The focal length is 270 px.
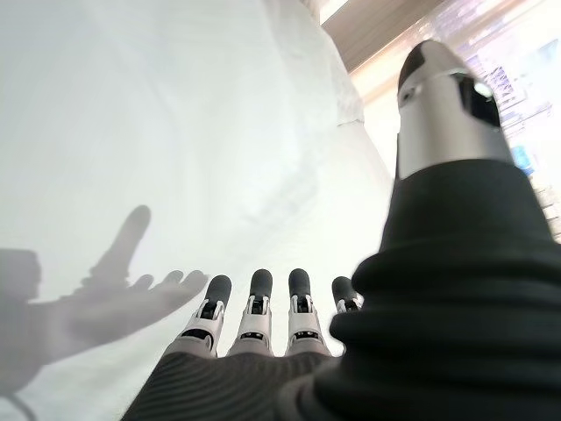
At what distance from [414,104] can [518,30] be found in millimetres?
2171

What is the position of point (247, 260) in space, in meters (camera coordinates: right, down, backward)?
(-0.037, 0.048, -0.312)

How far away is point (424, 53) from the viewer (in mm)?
71

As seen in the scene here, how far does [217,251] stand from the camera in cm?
28.6

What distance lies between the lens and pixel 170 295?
0.255 meters

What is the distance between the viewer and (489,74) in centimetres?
159.6

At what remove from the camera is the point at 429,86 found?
6.5 centimetres

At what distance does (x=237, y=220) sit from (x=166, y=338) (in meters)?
0.135

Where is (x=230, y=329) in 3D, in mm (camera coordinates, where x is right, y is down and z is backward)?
(-50, 112, -273)

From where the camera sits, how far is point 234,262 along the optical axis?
29.9cm

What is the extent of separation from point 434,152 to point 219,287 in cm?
12.1

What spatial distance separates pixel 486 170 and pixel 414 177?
0.013m

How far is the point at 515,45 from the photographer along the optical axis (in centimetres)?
149.1

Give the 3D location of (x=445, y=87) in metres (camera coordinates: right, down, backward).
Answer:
(0.039, -0.031, -0.063)

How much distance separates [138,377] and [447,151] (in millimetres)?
276

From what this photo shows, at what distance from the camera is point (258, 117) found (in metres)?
0.381

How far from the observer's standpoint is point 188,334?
111mm

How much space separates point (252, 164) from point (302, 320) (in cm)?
25.3
